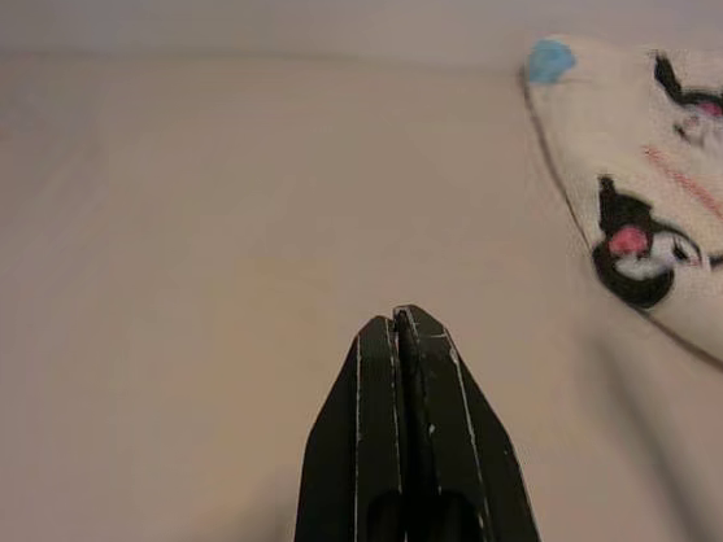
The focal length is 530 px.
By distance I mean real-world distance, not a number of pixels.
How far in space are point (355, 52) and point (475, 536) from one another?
970 millimetres

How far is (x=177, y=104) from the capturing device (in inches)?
32.77

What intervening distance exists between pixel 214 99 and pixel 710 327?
72.8 centimetres

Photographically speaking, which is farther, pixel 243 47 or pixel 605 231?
pixel 243 47

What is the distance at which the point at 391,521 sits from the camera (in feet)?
0.22

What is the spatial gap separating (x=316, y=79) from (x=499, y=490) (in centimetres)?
90.2

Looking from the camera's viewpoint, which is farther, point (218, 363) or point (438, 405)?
point (218, 363)

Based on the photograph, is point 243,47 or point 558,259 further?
point 243,47

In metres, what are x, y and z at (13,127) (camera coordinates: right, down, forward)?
(-0.523, -0.216, 0.810)

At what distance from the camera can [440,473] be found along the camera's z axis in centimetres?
6.6

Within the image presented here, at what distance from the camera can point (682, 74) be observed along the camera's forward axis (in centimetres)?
87.2

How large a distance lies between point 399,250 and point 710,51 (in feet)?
2.32

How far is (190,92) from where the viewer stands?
855 millimetres

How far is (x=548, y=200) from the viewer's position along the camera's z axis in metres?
0.70

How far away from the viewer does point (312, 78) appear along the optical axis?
0.90 metres

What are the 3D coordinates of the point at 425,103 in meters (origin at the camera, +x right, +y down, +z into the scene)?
(0.101, -0.269, 0.865)

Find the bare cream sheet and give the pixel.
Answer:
[203,253]

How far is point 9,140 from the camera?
78.9 cm
